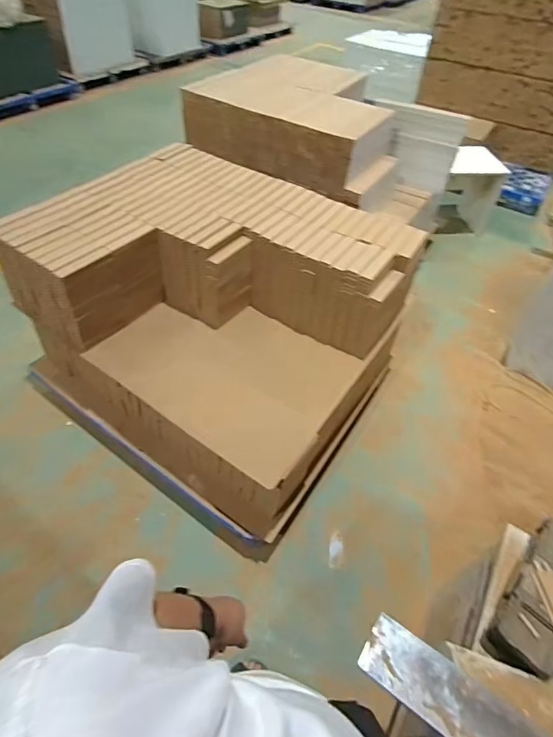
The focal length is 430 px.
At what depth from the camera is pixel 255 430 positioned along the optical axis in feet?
4.851

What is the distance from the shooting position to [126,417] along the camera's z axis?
149.6 cm

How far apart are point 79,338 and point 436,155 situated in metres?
1.723

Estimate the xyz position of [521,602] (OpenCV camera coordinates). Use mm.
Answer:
(445, 420, 823)

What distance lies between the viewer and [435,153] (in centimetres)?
190.1

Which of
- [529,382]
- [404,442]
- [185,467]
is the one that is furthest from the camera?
[529,382]

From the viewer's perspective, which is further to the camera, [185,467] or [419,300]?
[419,300]

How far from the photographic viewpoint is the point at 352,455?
1.623 metres

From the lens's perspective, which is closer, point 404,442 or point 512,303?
point 404,442

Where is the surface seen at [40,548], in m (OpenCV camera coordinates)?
(-0.747, 0.558, 1.399)

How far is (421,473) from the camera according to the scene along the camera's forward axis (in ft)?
5.089

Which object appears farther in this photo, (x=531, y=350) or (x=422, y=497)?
(x=531, y=350)

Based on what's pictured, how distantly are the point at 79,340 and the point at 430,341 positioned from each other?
1467mm

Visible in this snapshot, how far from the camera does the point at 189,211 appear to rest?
1401 mm

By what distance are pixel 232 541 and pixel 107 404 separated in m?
0.624

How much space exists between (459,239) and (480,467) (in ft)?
5.114

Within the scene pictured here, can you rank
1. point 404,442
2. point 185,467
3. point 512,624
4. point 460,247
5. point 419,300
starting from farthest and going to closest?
point 460,247
point 419,300
point 404,442
point 185,467
point 512,624

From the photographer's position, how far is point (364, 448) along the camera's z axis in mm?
1639

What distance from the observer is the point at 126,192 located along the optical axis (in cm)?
146.9

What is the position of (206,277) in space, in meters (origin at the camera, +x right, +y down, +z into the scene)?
(-0.229, -0.301, 1.369)

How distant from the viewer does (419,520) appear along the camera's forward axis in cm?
144.4

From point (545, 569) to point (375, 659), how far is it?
42.6 cm

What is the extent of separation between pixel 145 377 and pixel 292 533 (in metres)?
0.710
